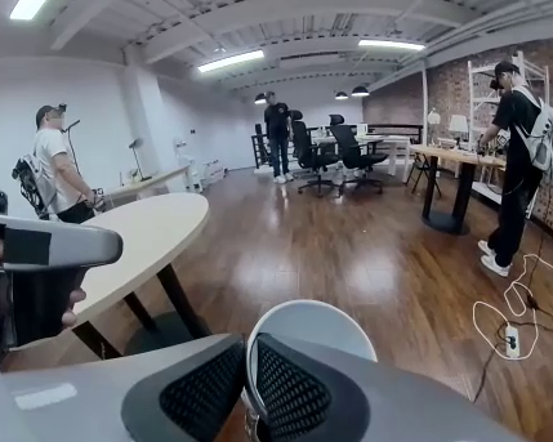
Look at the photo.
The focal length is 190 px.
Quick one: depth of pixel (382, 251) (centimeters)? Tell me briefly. Along the camera's viewing axis, pixel (382, 251) is 147.7 cm out.
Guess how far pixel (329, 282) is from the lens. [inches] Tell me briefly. The distance between the lens and pixel (329, 282) is 49.5 in.
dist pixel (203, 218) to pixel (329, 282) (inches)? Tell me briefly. The actual distance between pixel (203, 218) and pixel (329, 282) is close to 39.9 in.
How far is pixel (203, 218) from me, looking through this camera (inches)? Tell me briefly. The range from the camera to pixel (203, 218) is 21.3 in.
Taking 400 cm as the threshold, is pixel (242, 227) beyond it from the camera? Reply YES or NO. NO
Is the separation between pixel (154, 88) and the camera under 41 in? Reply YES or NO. NO
